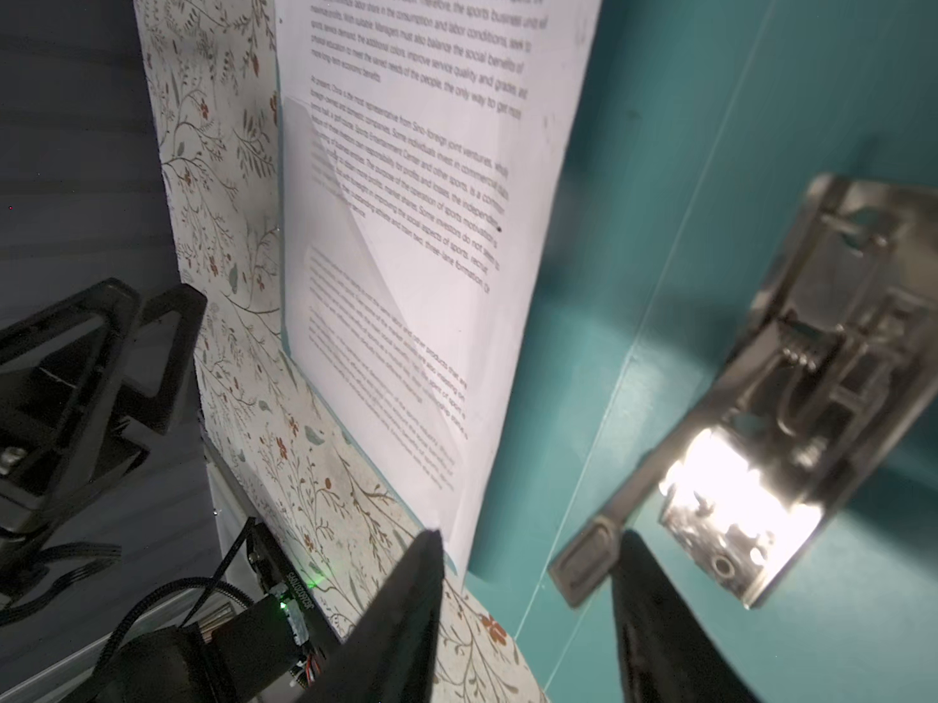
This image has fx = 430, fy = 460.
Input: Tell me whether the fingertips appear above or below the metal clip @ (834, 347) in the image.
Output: below
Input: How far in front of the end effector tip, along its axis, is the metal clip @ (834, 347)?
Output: about 14 millimeters
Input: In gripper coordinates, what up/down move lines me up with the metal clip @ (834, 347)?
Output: up 41 millimeters
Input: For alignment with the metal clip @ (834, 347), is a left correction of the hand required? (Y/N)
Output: N
